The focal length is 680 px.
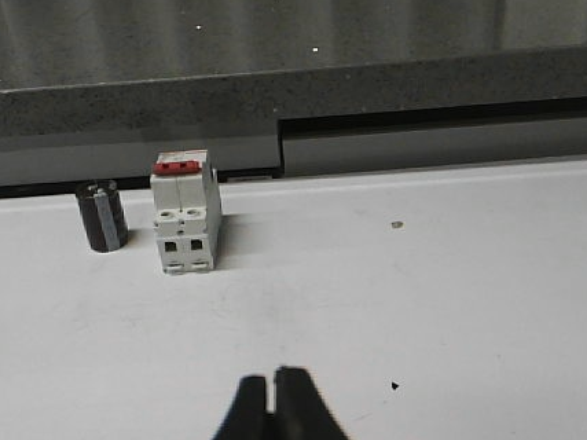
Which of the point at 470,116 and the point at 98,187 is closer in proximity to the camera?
the point at 98,187

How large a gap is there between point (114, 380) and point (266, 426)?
30.0cm

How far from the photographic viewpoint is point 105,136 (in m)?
0.562

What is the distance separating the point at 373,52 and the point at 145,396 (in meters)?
0.319

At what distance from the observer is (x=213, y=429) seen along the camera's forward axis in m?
0.333

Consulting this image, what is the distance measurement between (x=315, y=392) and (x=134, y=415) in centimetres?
26.9

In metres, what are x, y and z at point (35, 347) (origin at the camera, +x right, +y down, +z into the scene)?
(-0.156, 0.076, 0.402)

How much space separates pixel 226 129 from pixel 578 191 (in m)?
0.276

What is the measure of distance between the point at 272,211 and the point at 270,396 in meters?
0.281

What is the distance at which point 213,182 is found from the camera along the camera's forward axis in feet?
1.585

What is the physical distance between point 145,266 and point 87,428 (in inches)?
5.91

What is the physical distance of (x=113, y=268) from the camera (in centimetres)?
47.0

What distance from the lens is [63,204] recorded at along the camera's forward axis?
0.559 m

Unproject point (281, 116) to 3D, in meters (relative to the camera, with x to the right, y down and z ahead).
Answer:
(-0.010, -0.081, 0.532)

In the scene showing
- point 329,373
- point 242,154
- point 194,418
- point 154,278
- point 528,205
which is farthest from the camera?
point 242,154

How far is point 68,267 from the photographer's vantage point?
476mm

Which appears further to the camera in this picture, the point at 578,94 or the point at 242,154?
the point at 242,154

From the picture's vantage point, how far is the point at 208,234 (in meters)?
0.447

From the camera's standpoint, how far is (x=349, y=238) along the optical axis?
482 mm

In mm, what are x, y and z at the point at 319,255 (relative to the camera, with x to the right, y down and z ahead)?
(18, 24, 467)

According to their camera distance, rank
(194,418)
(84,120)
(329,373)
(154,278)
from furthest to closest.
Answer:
(84,120) → (154,278) → (329,373) → (194,418)

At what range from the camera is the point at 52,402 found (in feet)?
1.176

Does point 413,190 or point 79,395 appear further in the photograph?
point 413,190
